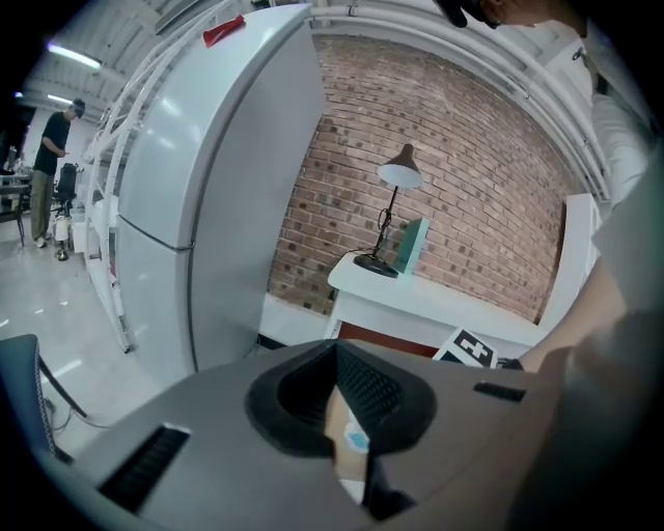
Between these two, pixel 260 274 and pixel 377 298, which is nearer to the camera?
pixel 377 298

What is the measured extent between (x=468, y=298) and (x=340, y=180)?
34.50 inches

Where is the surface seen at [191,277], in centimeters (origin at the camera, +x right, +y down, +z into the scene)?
(-35.3, 3.2, 31.3)

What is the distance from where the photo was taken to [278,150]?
46.7cm

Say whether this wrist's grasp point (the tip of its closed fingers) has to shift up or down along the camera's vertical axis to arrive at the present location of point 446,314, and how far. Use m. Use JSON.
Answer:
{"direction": "down", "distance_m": 0.036}

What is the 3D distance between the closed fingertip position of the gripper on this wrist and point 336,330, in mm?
222

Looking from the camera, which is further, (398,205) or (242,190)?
(398,205)

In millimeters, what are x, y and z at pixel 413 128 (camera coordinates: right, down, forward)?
(449, -759, 642)

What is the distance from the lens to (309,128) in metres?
0.58

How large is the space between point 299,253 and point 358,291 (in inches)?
25.35

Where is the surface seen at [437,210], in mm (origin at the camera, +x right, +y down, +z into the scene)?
(549, -287, 705)

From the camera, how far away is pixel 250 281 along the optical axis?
614 millimetres

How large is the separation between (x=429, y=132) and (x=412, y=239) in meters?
0.66

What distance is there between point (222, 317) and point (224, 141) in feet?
1.79

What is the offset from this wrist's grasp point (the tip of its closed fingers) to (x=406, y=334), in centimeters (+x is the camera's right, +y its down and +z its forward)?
(13.6, 8.3, 16.4)

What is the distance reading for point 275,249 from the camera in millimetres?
829

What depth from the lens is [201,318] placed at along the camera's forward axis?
0.38 metres

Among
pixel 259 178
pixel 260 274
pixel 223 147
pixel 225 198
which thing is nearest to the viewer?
pixel 223 147

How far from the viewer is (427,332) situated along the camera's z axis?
10.50 inches

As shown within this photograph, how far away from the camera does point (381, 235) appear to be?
0.54 metres

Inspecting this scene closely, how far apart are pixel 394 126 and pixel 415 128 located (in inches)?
4.76

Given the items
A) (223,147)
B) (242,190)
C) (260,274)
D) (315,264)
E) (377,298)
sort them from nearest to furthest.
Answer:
1. (377,298)
2. (223,147)
3. (242,190)
4. (260,274)
5. (315,264)

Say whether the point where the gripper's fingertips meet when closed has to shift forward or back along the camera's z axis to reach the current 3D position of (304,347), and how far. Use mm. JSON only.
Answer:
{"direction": "back", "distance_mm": 19}

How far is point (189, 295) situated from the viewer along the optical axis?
1.041 ft

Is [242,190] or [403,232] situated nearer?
[242,190]

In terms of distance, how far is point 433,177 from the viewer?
680 mm

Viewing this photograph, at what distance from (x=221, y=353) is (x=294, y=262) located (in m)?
0.55
